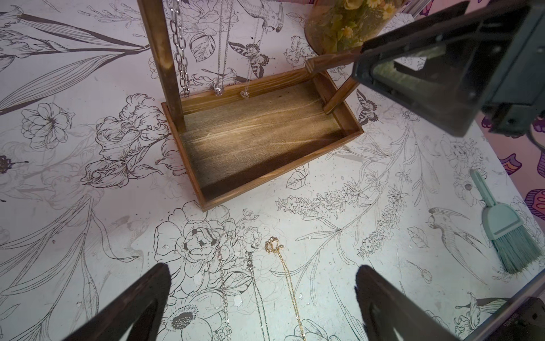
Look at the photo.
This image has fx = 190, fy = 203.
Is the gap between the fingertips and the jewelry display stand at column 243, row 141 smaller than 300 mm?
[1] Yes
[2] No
1
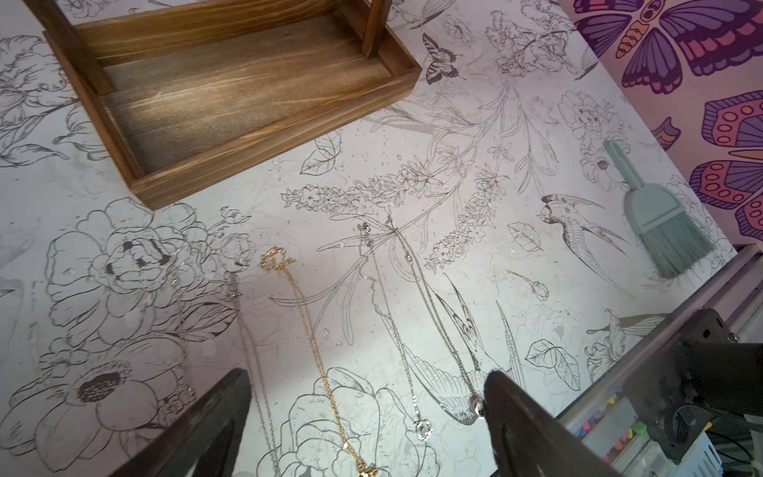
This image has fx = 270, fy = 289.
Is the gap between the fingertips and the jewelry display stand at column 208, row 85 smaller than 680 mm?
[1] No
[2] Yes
2
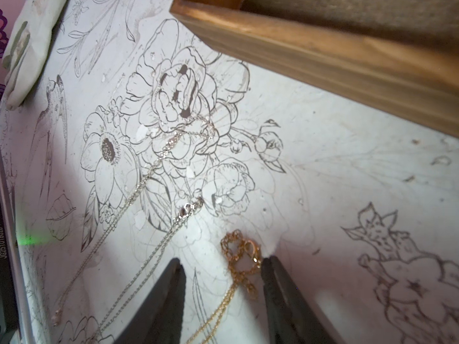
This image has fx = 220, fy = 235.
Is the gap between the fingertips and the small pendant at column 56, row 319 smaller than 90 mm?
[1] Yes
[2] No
2
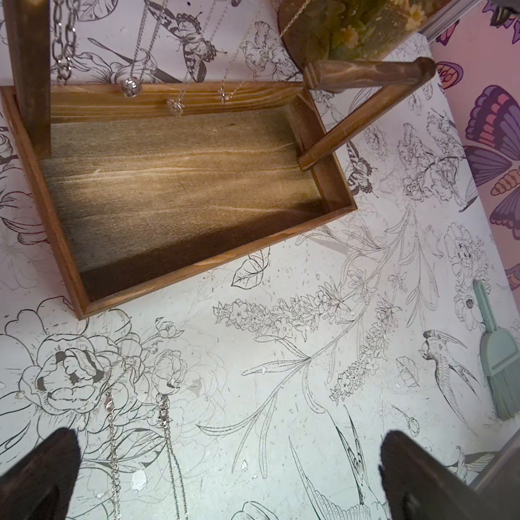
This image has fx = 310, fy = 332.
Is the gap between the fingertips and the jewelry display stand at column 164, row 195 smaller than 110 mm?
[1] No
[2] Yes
1
